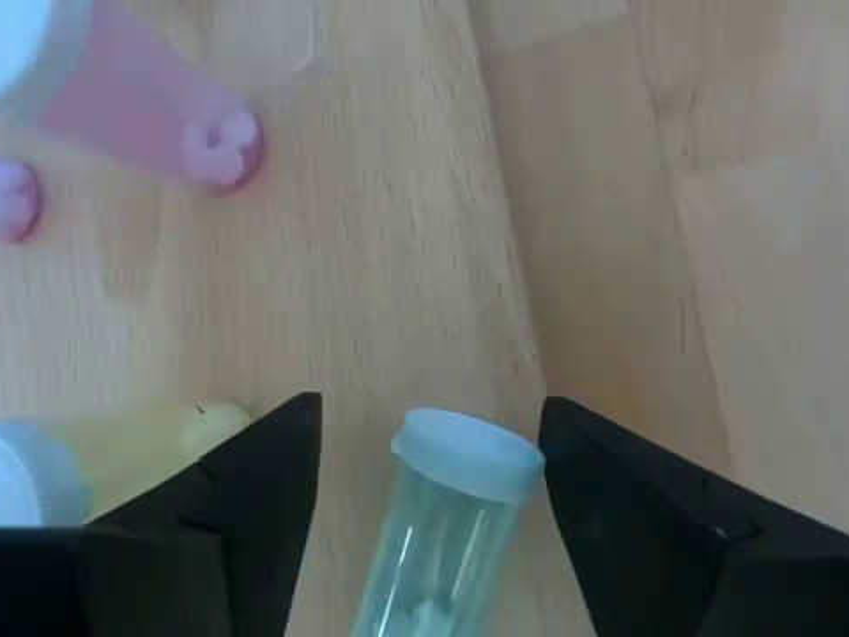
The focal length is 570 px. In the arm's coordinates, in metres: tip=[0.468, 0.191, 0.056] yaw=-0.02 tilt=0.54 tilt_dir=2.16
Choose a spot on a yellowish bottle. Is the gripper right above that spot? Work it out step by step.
Yellowish bottle: pixel (6, 469)
Going straight down, the gripper lands at: (434, 423)
Offset right in the picture ~ -0.047 m
Offset up in the picture ~ -0.003 m
Picture right, in the arm's axes = (cos(yaw), sin(yaw)) = (cos(-0.02), sin(-0.02)) = (1.000, -0.020)
Picture up, in the arm's axes = (-sin(yaw), cos(yaw)) = (0.020, 1.000)
Move = offset right * picture right + offset up * picture up = -0.047 * (1.000, -0.020) + (-0.003) * (0.020, 1.000) = (-0.047, -0.002) m
New position = tip + move = (0.468, 0.191) + (-0.047, -0.002) = (0.421, 0.189) m
Distance to move = sqrt((-0.047)**2 + (-0.002)**2) = 0.047 m
Lined up (within 0.02 m)? 0.047 >= 0.02, so no
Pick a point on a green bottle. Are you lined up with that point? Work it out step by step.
Green bottle: pixel (430, 529)
Going straight down, the gripper lands at: (434, 423)
Offset right in the picture ~ -0.001 m
Offset up in the picture ~ -0.019 m
Picture right, in the arm's axes = (cos(yaw), sin(yaw)) = (cos(-0.02), sin(-0.02)) = (1.000, -0.020)
Picture up, in the arm's axes = (-sin(yaw), cos(yaw)) = (0.020, 1.000)
Move = offset right * picture right + offset up * picture up = -0.001 * (1.000, -0.020) + (-0.019) * (0.020, 1.000) = (-0.001, -0.019) m
New position = tip + move = (0.468, 0.191) + (-0.001, -0.019) = (0.467, 0.172) m
Distance to move = sqrt((-0.001)**2 + (-0.019)**2) = 0.019 m
Lined up (within 0.02 m)? 0.019 < 0.02, so yes
